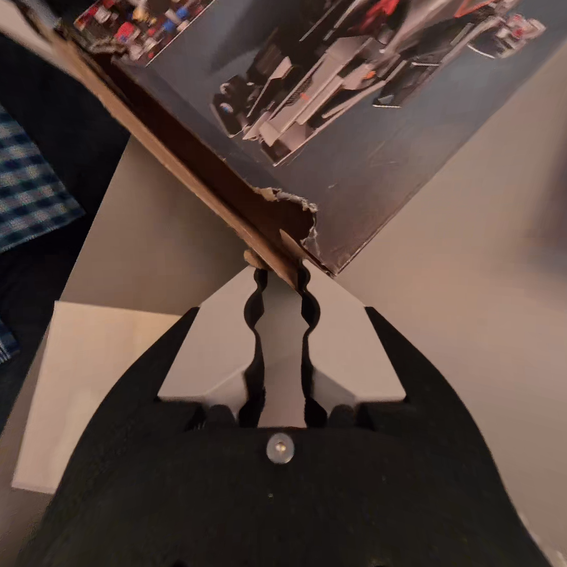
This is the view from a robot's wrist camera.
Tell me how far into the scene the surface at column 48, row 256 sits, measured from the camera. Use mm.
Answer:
Around 288 mm
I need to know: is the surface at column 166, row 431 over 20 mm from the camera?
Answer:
Yes
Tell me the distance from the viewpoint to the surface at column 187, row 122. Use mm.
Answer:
Around 150 mm
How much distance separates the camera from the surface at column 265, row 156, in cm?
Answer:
Around 14.2 cm
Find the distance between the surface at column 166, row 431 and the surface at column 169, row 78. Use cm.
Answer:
Around 20.2 cm
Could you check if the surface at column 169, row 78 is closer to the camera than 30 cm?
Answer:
Yes
